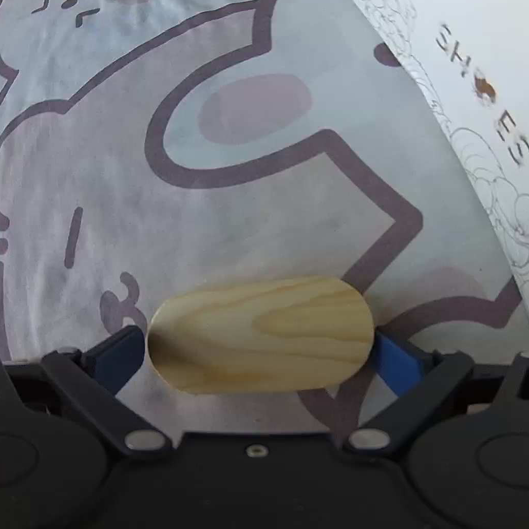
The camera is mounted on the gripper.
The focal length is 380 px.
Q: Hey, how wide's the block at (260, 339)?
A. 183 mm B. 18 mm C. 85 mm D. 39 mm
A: D
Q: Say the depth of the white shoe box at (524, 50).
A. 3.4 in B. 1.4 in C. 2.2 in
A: A
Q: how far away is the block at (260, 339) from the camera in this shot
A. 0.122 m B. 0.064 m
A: A
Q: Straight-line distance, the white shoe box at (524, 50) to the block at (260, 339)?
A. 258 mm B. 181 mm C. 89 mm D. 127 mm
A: D
